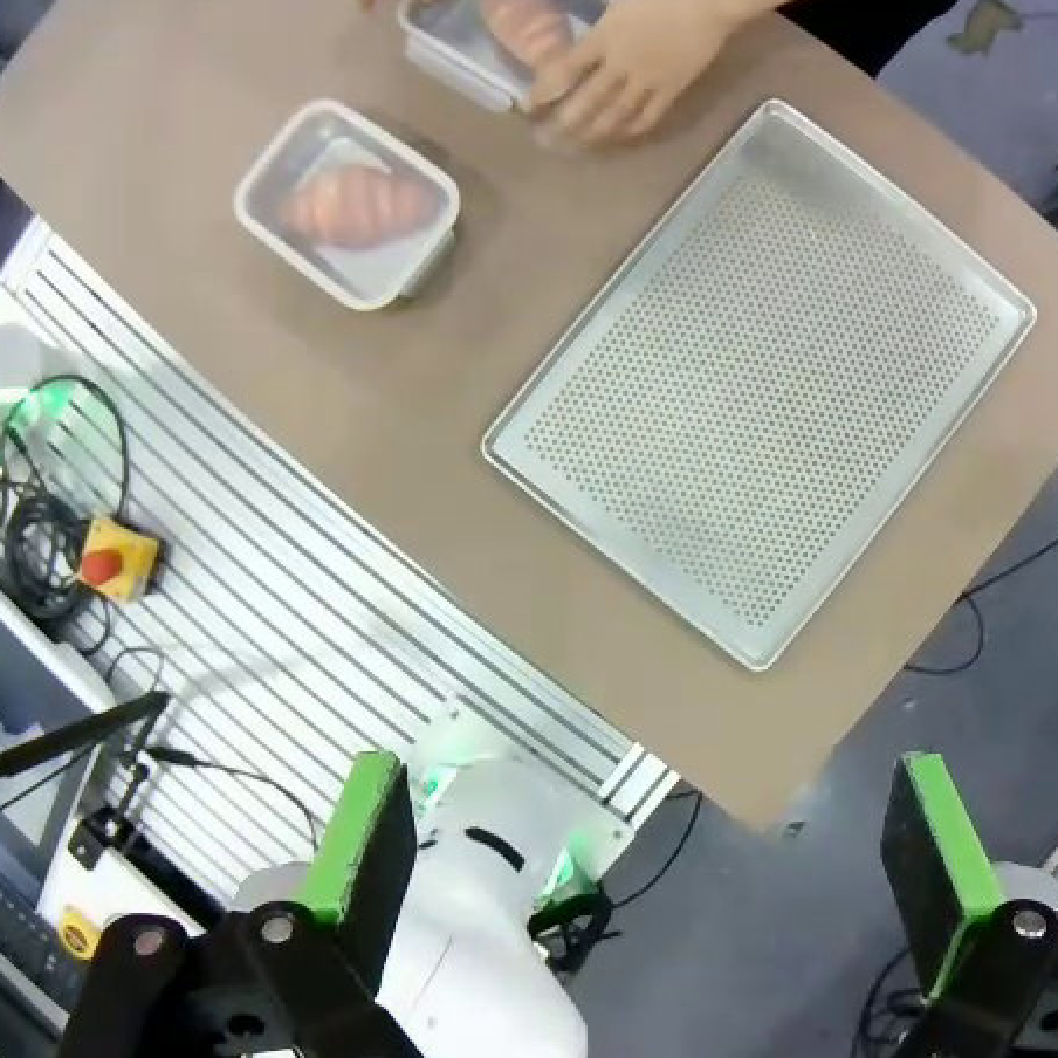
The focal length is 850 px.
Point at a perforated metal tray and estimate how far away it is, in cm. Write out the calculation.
Position in the image: (761, 385)
Edge pixels: (622, 267), (904, 494)
Apparent size = √((904 - 622)² + (494 - 267)²) = 362 px
Real size ≈ 30.6 cm
Distance from the camera = focal length × real size / apparent size = 850 × 30.6 / 362 = 71.9 cm
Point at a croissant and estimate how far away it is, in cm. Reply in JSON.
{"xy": [354, 204], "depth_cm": 65.9}
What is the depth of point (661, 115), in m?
0.642
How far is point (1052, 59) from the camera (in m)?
1.529
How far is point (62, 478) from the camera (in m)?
0.857
